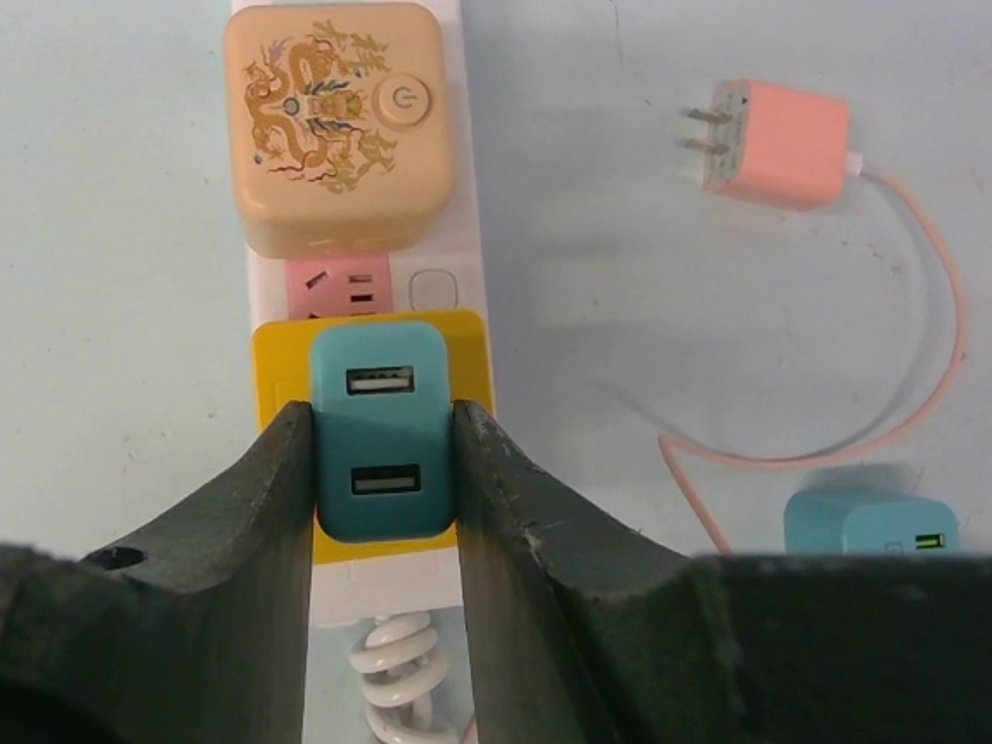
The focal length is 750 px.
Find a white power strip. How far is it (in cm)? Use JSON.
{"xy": [395, 583], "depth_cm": 23.9}
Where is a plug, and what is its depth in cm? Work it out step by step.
Position in the image: (772, 147)
Opposite edges: (755, 200), (776, 85)
Size in pixels = √((776 - 755)² + (200 - 85)²) = 117 px
Physical size ≈ 4.3 cm
Depth = focal length · physical size / size in pixels = 750 · 4.3 / 117 = 27.6 cm
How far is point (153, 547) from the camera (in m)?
0.077
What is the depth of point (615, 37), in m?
0.298
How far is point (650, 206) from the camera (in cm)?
29.6
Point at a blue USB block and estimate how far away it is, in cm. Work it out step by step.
Position in the image: (380, 362)
Opposite edges: (378, 322), (387, 538)
Size in pixels = √((387 - 378)² + (538 - 322)²) = 216 px
Physical size ≈ 4.0 cm
Depth = focal length · physical size / size in pixels = 750 · 4.0 / 216 = 13.9 cm
